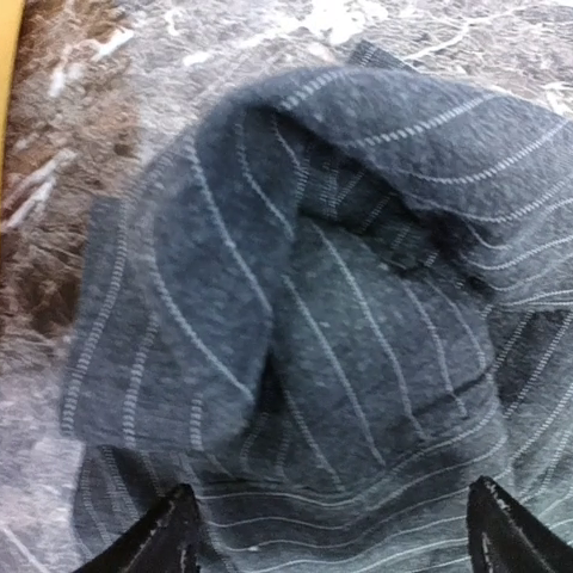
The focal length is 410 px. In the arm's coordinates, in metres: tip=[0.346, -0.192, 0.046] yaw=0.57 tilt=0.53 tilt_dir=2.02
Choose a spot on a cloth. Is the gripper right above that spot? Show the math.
Cloth: pixel (387, 285)
Where the gripper would land: (327, 466)
Error right in the picture ≈ 0.009 m
Error up in the picture ≈ 0.053 m
Picture right, in the arm's axes = (cos(yaw), sin(yaw)) = (cos(0.57), sin(0.57)) = (0.842, 0.540)
Picture up, in the arm's axes = (-sin(yaw), cos(yaw)) = (-0.540, 0.842)
Move = error right · picture right + error up · picture up = 0.009 · (0.842, 0.540) + 0.053 · (-0.540, 0.842) = (-0.021, 0.049) m
Goal = tip + move = (0.346, -0.192) + (-0.021, 0.049) = (0.325, -0.143) m
Length of the move = √((-0.021)² + 0.049²) = 0.053 m
Lined up (within 0.02 m)? 0.053 ≥ 0.02, so no
